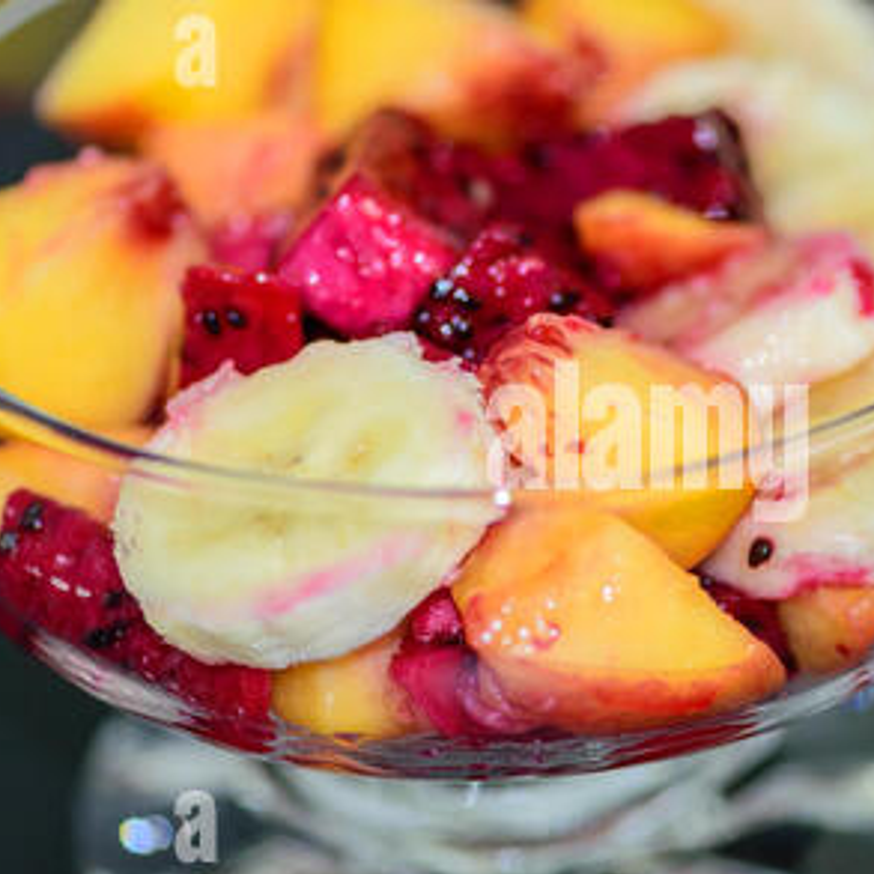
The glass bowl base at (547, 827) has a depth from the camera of 25.0cm.
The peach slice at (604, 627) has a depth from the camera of 19.5cm.
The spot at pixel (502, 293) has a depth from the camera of 21.4cm.
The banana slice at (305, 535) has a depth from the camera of 19.3cm.
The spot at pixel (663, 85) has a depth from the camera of 25.5cm.
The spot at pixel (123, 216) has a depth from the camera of 22.3cm.
